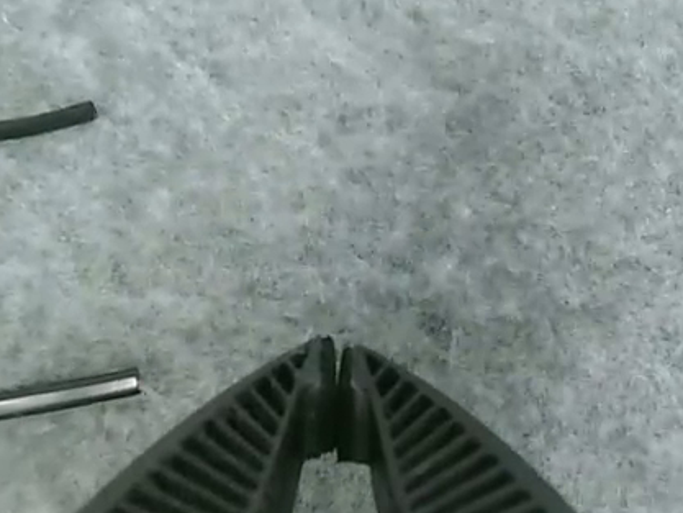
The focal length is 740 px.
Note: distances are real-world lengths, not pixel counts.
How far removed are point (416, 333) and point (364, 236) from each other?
0.085 feet

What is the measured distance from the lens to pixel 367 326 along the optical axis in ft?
0.555

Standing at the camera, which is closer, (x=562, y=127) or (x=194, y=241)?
(x=194, y=241)

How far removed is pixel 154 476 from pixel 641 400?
12.8 cm

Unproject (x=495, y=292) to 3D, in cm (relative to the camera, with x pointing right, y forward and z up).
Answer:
(3.7, 17.8, -0.9)

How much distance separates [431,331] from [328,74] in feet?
0.223

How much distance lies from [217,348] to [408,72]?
84 mm

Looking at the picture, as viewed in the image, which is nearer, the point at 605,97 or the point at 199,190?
the point at 199,190

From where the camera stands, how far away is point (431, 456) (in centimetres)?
10.2

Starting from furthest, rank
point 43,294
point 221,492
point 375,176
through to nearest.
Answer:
1. point 375,176
2. point 43,294
3. point 221,492

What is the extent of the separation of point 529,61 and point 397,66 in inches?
1.48

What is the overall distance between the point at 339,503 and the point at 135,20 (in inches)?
4.69

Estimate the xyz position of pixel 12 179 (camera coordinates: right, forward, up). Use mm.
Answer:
(-69, 163, 16)

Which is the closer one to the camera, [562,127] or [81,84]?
[81,84]

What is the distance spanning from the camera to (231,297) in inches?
6.50

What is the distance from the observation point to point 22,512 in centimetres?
14.8

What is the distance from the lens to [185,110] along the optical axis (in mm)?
173

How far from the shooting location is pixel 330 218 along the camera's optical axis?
17.4cm

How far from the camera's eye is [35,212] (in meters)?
0.162

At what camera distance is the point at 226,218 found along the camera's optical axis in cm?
16.9

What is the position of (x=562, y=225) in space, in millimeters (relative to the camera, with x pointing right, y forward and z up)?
(57, 186, 8)

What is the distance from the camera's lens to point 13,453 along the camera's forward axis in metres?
0.150

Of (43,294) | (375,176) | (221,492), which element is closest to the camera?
(221,492)
